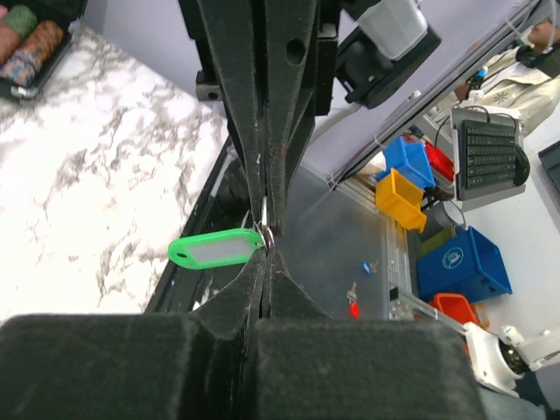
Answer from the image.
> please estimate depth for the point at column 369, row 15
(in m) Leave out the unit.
0.328
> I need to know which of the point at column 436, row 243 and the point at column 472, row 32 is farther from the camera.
point at column 436, row 243
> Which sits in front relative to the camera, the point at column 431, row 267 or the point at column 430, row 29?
point at column 430, row 29
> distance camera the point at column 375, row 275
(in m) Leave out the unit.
0.868
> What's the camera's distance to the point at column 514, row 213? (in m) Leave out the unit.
2.437
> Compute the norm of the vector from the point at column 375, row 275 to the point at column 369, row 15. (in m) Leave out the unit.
0.660
